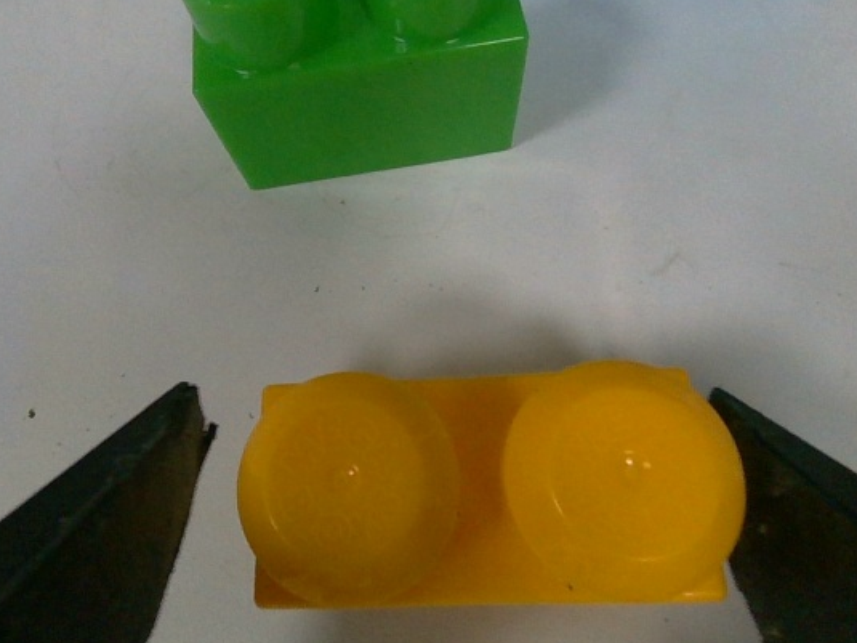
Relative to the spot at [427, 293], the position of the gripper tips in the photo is lower.
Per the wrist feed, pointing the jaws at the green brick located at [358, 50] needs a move up.
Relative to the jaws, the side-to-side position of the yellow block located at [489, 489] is 0.3 centimetres to the right.
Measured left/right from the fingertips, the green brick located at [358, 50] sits 1.5 centimetres to the left.
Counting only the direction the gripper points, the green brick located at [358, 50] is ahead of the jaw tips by 4.1 centimetres.
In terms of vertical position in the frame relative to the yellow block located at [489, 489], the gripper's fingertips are further up.
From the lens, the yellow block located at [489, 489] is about 8.2 centimetres away.
